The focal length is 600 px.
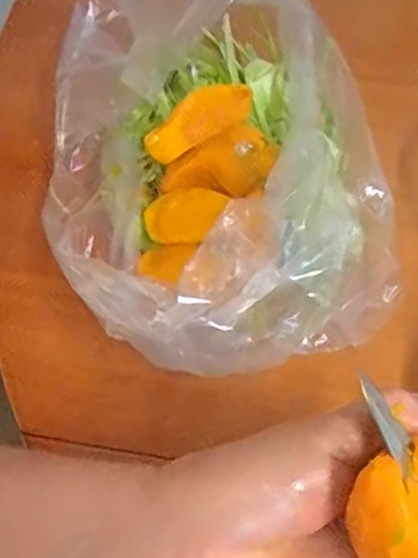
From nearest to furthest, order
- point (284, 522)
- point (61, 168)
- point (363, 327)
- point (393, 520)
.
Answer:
point (393, 520), point (284, 522), point (363, 327), point (61, 168)

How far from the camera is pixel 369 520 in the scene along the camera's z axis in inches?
6.93

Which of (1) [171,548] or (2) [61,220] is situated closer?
(1) [171,548]

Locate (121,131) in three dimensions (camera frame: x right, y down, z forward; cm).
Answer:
(-6.0, -10.2, 42.8)

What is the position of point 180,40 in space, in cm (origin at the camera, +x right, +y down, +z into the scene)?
(-1.8, -15.4, 40.4)

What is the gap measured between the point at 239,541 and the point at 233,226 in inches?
6.60

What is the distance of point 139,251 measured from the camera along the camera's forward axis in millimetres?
382

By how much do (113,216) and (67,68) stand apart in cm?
11.5

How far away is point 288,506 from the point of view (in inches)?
7.58

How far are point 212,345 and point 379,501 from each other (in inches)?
6.37

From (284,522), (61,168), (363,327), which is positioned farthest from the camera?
(61,168)

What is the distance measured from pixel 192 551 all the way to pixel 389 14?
0.684 meters

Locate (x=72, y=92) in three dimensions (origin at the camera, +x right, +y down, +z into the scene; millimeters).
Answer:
(-91, -124, 418)

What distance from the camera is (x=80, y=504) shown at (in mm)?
205

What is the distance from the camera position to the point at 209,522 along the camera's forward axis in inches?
7.36

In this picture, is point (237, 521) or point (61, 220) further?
point (61, 220)

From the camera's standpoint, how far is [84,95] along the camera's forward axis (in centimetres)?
41.7

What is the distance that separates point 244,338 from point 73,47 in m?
0.248

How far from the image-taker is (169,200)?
39.4 centimetres

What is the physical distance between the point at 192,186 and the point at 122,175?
52 mm

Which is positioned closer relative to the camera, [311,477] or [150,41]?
[311,477]

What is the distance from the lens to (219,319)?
0.314m

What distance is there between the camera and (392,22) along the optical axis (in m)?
0.705
